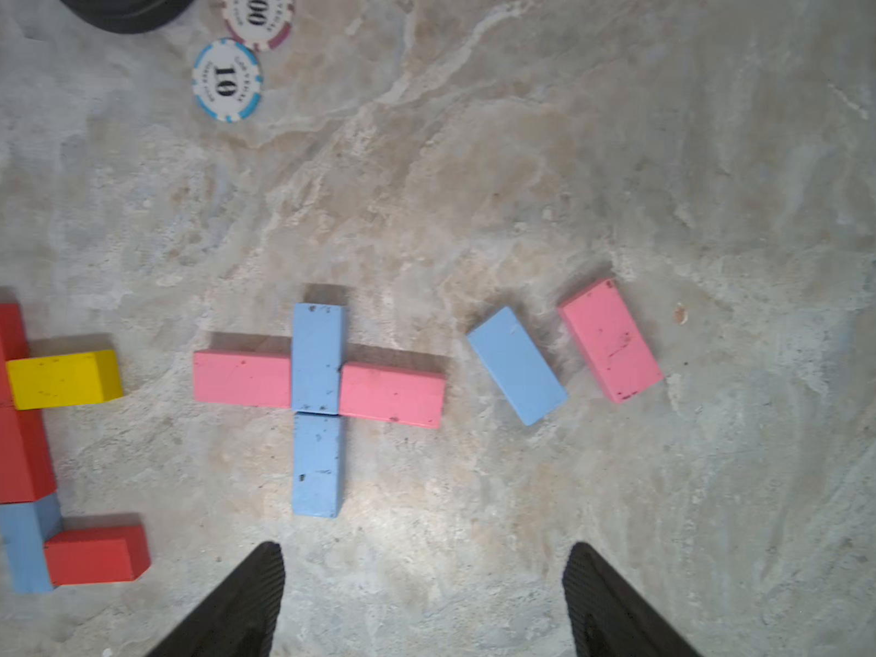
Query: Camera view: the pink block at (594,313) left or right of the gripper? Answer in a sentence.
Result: Horizontally, the pink block at (594,313) is offset from the gripper to the right.
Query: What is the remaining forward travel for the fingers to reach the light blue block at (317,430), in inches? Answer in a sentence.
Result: Measured along the approach axis, the fingertips are short of the light blue block at (317,430) by 4.5in.
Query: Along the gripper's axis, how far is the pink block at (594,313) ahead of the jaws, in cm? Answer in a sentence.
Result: The pink block at (594,313) lies ahead of the gripper tips, along the gripper axis, by 12.6cm.
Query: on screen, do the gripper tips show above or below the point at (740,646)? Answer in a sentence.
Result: In the photo, the gripper tips are above the point at (740,646).
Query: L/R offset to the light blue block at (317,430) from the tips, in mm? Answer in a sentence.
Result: Lining my fingers up with the light blue block at (317,430) takes a sideways move of 64mm left.
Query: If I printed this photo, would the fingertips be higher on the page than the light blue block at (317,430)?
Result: No.
